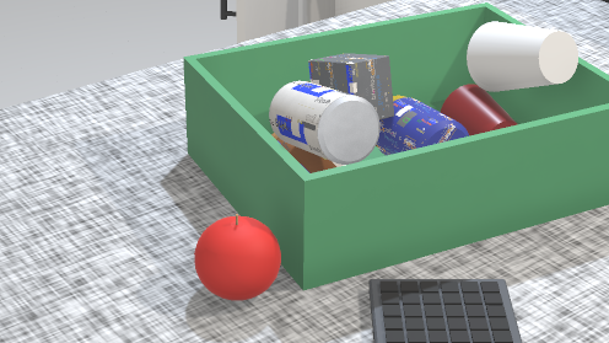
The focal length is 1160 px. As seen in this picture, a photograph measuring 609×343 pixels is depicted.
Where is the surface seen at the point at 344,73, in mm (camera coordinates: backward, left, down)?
(-1221, -42, -104)

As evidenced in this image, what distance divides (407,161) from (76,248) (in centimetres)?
34.2

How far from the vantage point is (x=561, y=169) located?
46.56 inches

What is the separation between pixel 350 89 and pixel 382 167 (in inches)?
6.68

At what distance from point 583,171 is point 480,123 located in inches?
5.48

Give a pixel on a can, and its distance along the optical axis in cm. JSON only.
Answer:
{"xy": [324, 122], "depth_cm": 107.2}

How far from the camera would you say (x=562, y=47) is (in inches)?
49.19

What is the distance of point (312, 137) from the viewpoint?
1.09m

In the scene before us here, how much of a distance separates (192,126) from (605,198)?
0.46 metres

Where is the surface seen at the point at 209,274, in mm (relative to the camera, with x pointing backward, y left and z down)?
(-1050, 86, 93)

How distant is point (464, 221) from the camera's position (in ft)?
3.79

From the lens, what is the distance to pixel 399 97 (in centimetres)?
128.7

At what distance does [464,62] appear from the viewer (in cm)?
144.1

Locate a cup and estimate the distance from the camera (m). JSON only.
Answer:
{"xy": [519, 57], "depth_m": 1.256}

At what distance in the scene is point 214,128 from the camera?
1.23 metres

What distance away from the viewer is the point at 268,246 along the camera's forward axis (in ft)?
3.46
